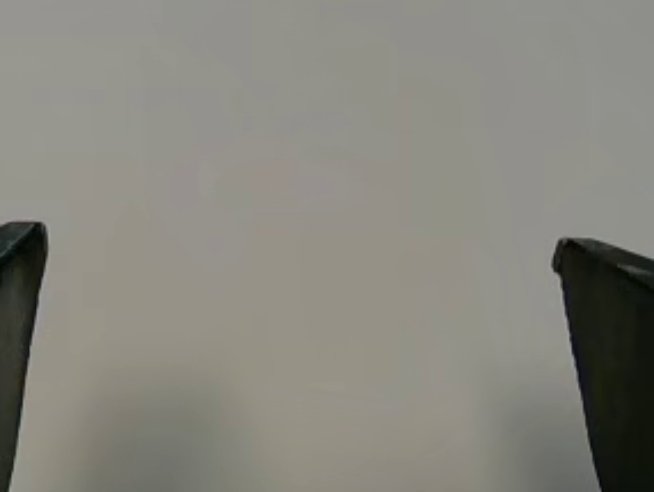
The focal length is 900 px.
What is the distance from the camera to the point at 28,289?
0.364 feet

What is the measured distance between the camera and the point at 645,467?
10.4 centimetres

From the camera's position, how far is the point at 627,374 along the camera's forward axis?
0.109 m

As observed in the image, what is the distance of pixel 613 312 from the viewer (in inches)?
4.47
